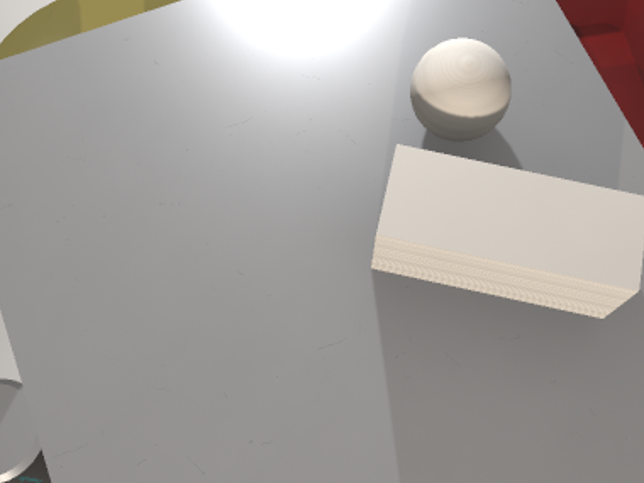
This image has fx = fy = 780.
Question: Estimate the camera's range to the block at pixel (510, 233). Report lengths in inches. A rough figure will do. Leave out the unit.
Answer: 11

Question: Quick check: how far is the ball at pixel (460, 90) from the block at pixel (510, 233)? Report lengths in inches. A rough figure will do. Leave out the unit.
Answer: 2

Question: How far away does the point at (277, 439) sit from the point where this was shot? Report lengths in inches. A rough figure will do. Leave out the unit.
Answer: 11

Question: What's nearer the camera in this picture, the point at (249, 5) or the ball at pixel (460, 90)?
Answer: ball at pixel (460, 90)

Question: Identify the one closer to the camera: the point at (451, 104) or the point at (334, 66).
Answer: point at (451, 104)

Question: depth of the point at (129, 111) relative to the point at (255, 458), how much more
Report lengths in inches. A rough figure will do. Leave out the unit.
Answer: 2

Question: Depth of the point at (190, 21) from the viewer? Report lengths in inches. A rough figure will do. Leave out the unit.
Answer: 14

